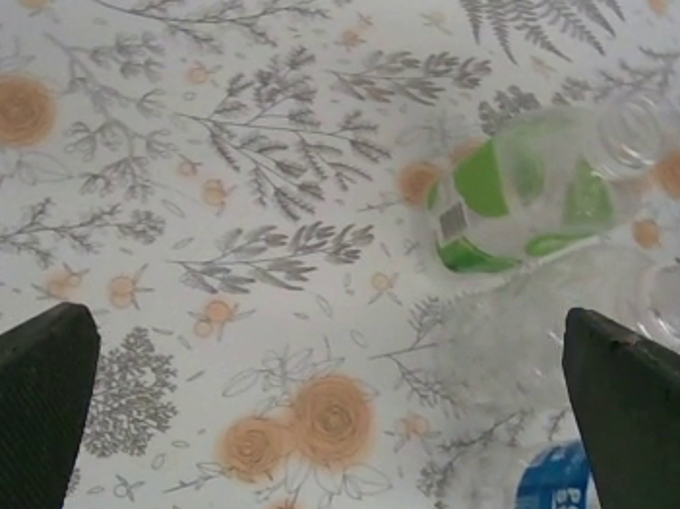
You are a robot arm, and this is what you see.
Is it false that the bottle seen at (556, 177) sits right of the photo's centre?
no
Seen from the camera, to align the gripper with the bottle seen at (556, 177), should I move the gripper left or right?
right
